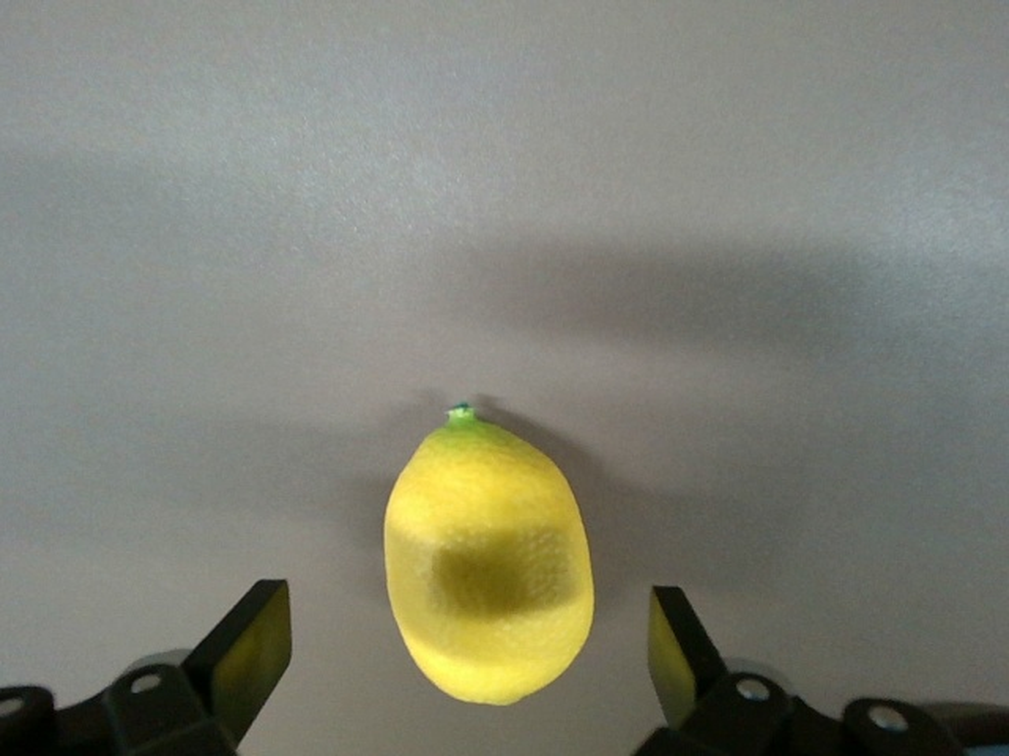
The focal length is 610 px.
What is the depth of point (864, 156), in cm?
18.6
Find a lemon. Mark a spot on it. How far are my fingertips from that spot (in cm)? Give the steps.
Where the fingertips would meet: at (471, 615), depth ≈ 16.4 cm
Lemon: at (489, 570), depth ≈ 16.2 cm
Ahead = object depth - fingertip depth = 16.2 - 16.4 = -0.2 cm
Right of the fingertips ≈ 0.5 cm
Down from the fingertips ≈ -1.3 cm
Total distance = sqrt(ahead^2 + right^2 + down^2) = sqrt((-0.2)^2 + 0.5^2 + (-1.3)^2) = 1.4 cm
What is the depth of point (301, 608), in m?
0.238
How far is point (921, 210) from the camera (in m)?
0.189
